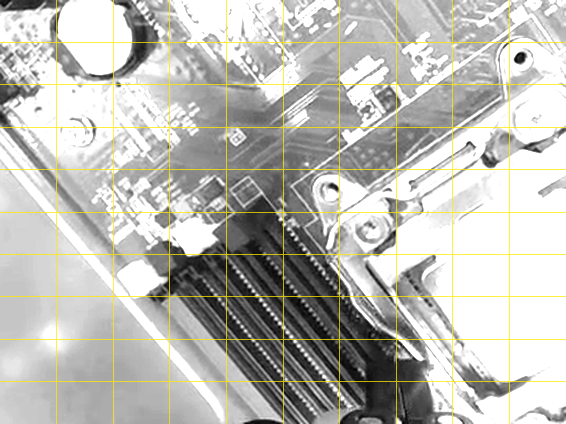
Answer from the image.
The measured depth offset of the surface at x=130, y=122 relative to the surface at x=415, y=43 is 0.027 m.
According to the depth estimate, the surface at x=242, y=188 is 0.164 m from the camera.
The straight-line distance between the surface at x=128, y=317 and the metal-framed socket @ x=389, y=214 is 0.078 m.
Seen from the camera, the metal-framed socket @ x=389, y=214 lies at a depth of 0.150 m.
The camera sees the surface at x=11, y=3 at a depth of 0.151 m.
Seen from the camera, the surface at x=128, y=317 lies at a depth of 0.176 m.
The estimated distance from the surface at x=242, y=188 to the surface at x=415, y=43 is 0.058 m.
